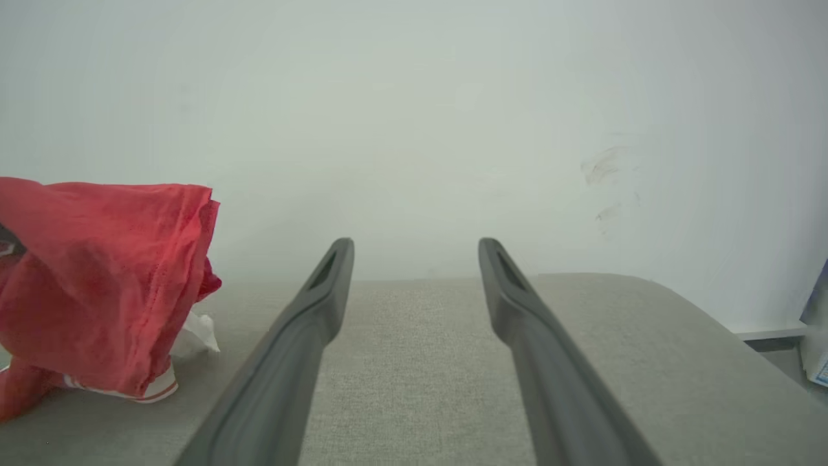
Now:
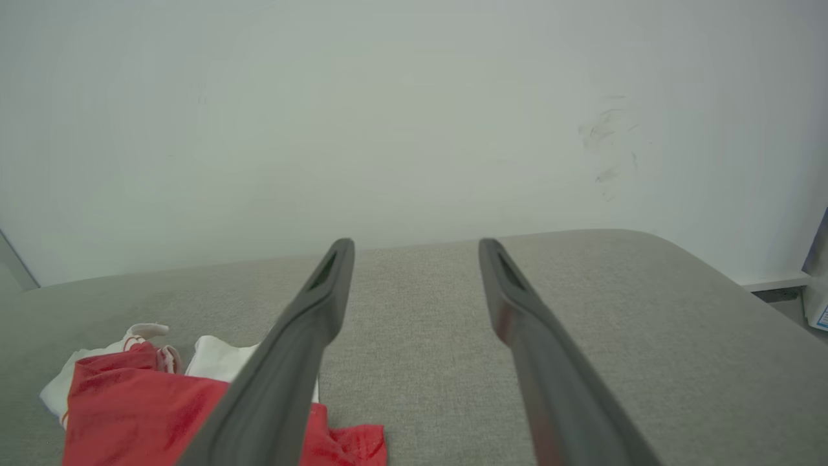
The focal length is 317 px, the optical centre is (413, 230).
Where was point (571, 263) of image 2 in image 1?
[572, 317]
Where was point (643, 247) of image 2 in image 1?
[648, 301]
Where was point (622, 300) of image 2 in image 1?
[631, 369]
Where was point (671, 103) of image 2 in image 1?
[676, 145]
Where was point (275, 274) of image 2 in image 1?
[243, 306]
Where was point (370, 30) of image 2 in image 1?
[369, 46]
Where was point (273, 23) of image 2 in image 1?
[266, 30]
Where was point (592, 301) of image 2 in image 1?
[597, 368]
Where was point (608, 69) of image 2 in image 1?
[614, 106]
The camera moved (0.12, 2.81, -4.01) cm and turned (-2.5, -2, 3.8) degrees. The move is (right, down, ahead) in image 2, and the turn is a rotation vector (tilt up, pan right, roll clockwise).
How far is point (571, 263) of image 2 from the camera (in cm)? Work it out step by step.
In image 1: (572, 317)
Lens distortion: small
Corrected for the turn = (572, 317) rotated by (2.5, 2, -3.8) degrees = (589, 293)
Shift in y = 293 − 263 = 30 px
Pixels from centre = 293 − 230 = 63 px
Depth = (focal length × move down − pixels from centre × move ahead) ÷ shift = (317 × 2.81 − 63 × (-4.01)) ÷ 30 = (890.77 − (-252.63)) ÷ 30 = 1143.4 ÷ 30 = 38.1 cm
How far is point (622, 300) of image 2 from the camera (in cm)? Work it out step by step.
In image 1: (631, 369)
Lens distortion: small
Corrected for the turn = (631, 369) rotated by (2.5, 2, -3.8) degrees = (652, 341)
Shift in y = 341 − 300 = 41 px
Pixels from centre = 341 − 230 = 111 px
Depth = (focal length × move down − pixels from centre × move ahead) ÷ shift = (317 × 2.81 − 111 × (-4.01)) ÷ 41 = (890.77 − (-445.11)) ÷ 41 = 1335.88 ÷ 41 = 32.6 cm
